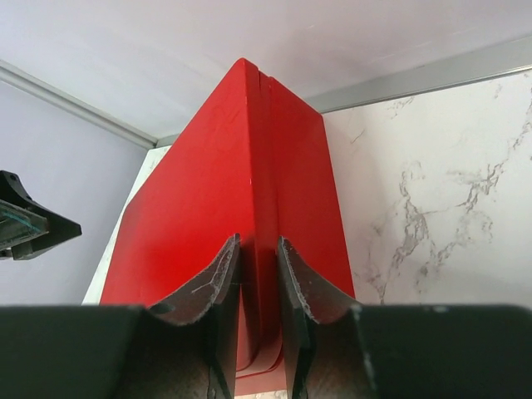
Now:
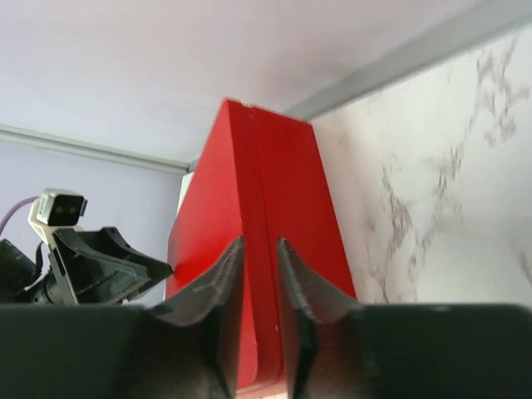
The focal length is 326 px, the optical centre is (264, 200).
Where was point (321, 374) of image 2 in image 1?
on the gripper
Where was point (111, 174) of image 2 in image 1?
[69, 127]
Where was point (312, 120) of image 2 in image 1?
[324, 114]
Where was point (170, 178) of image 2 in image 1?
[134, 149]
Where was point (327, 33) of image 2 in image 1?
[370, 26]
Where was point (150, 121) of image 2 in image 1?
[134, 78]
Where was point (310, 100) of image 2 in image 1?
[320, 97]
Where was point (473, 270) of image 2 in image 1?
[497, 290]
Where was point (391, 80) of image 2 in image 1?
[419, 91]
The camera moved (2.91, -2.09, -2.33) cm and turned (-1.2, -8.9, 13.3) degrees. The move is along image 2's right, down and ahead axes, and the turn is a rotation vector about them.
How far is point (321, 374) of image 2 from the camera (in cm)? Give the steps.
In image 1: it moves with the camera, so can't triangulate
Estimated depth ≈ 4.9 cm
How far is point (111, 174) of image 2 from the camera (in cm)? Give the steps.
In image 1: (69, 127)
Lens distortion: small
Corrected for the turn = (69, 127) rotated by (1.2, 8.9, -13.3) degrees = (120, 164)
Disparity in y = 164 - 174 = -10 px
Pixels from centre = 164 - 200 = -36 px
Depth = (focal length * move down - pixels from centre * move ahead) / disparity = (326 * (-2.09) - (-36) * (-2.33)) / (-10) = (-681.34 - 83.88) / (-10) = -765.22 / (-10) = 76.5 cm
